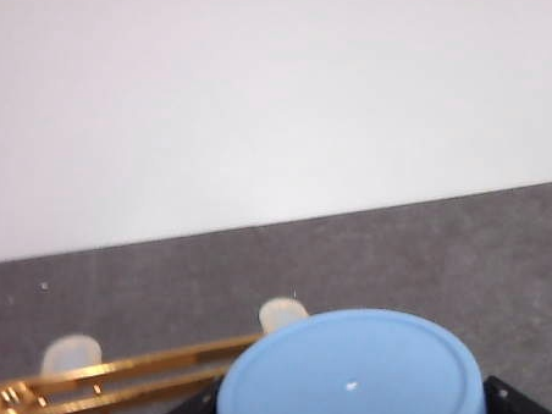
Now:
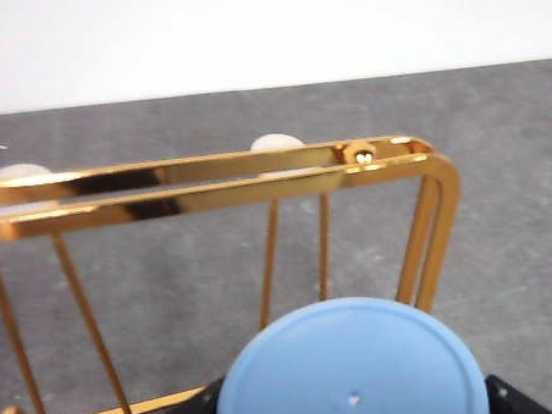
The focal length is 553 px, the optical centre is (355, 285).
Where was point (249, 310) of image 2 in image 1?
out of view
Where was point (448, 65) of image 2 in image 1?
[444, 194]
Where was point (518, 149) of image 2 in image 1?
[510, 271]
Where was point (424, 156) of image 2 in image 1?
moved
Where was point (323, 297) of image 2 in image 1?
out of view
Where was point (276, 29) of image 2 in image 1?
[288, 174]
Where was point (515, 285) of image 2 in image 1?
hidden
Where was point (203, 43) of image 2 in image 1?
[224, 188]
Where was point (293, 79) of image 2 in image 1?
[304, 214]
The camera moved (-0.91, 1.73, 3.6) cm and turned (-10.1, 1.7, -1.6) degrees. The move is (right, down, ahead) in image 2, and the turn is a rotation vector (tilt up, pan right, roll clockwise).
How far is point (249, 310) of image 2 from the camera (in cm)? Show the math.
Match in image 1: out of view, so can't triangulate
Depth: about 33.3 cm
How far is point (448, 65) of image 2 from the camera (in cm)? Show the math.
Match in image 1: (444, 194)
Lens distortion: small
Corrected for the turn = (444, 194) rotated by (10.1, -1.7, 1.6) degrees = (435, 93)
Parallax in y = 93 - 65 = 28 px
Pixels from centre = 93 - 285 = -192 px
Depth = (focal length * move down - pixels from centre * move ahead) / parallax = (553 * 1.73 - (-192) * 3.6) / 28 = (956.69 - (-691.2)) / 28 = 1647.89 / 28 = 58.9 cm
